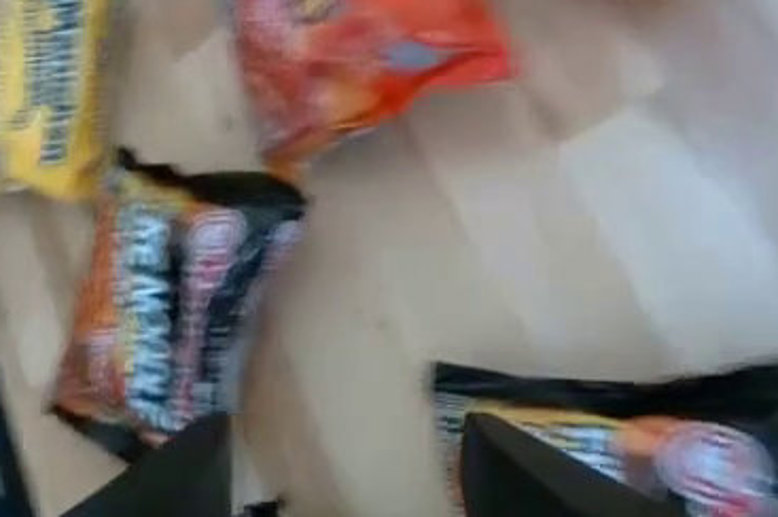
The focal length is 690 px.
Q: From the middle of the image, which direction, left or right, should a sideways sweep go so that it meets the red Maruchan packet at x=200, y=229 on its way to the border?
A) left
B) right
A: A
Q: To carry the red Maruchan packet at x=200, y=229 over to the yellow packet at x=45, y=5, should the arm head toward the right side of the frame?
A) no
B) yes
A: A
